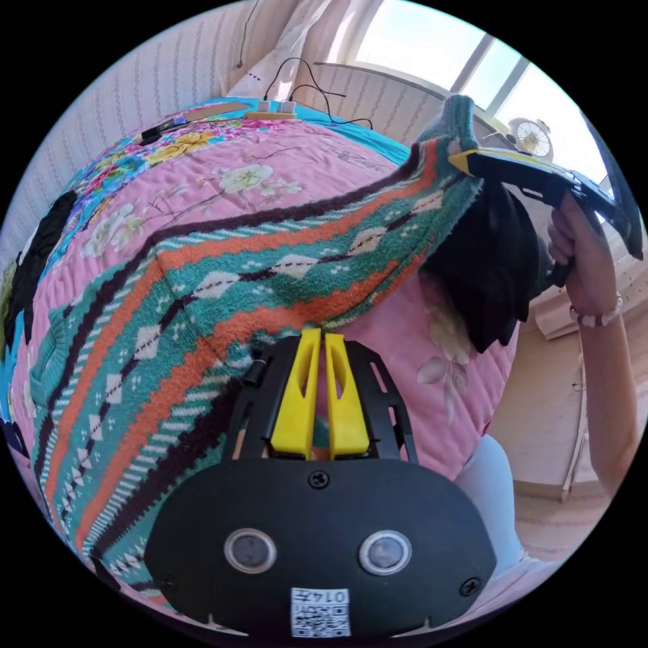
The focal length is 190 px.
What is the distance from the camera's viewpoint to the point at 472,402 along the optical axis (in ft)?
0.831

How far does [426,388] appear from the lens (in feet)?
0.767

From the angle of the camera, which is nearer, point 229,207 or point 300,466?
point 300,466

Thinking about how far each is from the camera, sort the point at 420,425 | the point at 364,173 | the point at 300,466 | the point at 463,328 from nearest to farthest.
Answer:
the point at 300,466
the point at 420,425
the point at 463,328
the point at 364,173

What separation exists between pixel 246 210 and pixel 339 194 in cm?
19.1

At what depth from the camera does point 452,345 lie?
267 millimetres

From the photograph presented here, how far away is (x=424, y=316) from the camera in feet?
0.883

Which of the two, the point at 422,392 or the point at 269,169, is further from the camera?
the point at 269,169

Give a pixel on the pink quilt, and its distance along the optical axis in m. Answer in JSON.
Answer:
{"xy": [263, 183], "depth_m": 0.301}

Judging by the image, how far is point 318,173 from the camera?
346 mm

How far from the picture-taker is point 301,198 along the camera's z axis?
305 mm

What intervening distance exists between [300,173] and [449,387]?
0.503m

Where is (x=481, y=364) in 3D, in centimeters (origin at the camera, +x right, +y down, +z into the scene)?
(28.2, 6.1, 27.6)

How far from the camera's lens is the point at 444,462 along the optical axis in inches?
8.53

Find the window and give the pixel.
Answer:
[433,40]

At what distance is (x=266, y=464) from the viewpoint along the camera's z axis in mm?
49

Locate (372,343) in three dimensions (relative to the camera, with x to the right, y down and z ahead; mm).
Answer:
(57, 15, 235)

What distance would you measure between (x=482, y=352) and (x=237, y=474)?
386 millimetres

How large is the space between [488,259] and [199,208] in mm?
469
